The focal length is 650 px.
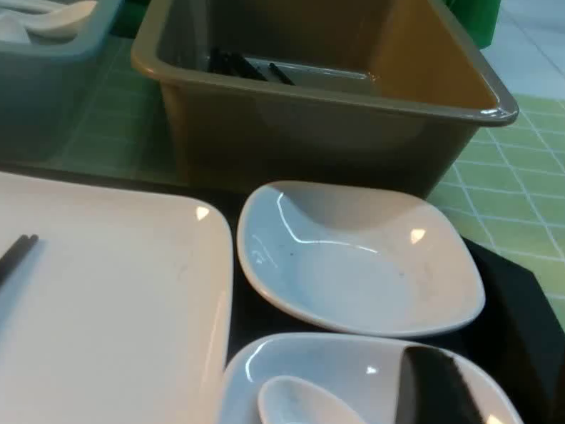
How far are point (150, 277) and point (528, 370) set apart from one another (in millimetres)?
193

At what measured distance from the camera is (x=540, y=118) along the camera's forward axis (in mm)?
643

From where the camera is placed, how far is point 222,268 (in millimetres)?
340

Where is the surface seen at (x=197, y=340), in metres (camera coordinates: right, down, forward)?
(-0.041, 0.062, 0.311)

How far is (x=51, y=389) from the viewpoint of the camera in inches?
10.93

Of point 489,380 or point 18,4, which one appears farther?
point 18,4

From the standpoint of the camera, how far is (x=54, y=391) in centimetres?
27.6

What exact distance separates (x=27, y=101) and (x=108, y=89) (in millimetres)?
154

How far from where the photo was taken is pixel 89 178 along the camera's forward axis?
41.3 centimetres

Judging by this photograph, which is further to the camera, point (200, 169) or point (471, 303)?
point (200, 169)

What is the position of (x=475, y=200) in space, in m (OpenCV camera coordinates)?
(0.146, -0.009, 0.493)

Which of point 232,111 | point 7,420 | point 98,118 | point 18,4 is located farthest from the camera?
point 18,4

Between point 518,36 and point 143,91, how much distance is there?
545 millimetres

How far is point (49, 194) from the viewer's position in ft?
1.23

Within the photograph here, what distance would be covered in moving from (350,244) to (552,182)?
22.5 cm

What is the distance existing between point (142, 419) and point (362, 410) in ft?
0.32

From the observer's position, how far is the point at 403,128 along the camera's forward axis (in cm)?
39.2

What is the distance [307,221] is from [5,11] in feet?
1.22

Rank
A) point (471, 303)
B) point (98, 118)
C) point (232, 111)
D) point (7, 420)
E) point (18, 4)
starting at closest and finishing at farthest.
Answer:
point (7, 420)
point (471, 303)
point (232, 111)
point (98, 118)
point (18, 4)

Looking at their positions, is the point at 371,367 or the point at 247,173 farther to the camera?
the point at 247,173

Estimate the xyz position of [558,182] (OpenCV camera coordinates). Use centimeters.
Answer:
(22.5, -2.4, 53.7)

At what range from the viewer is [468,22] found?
651mm

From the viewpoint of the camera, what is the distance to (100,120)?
492 millimetres
